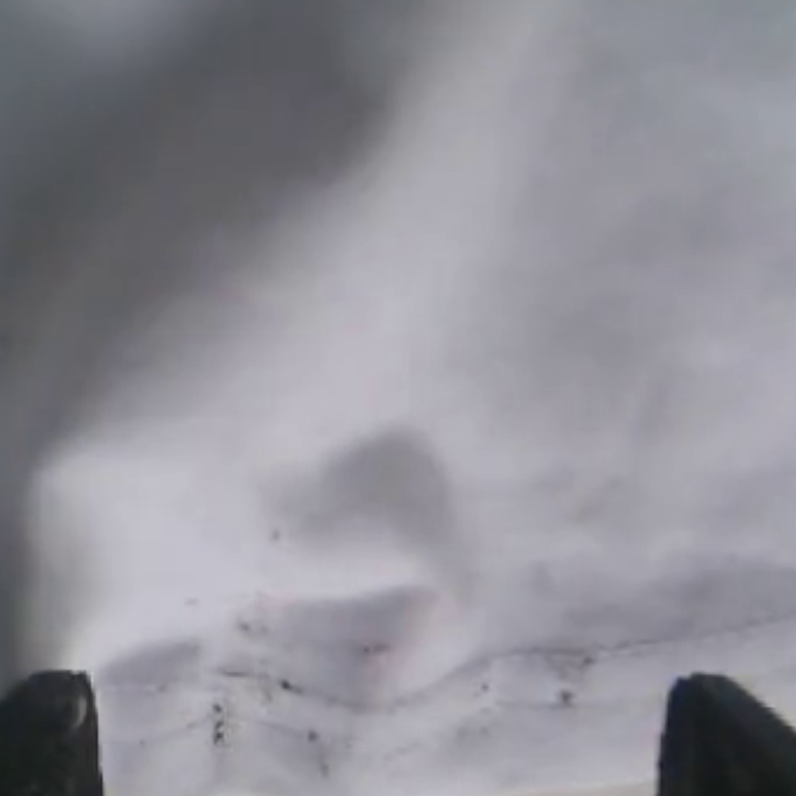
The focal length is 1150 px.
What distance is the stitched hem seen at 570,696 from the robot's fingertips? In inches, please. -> ~1.7 inches.
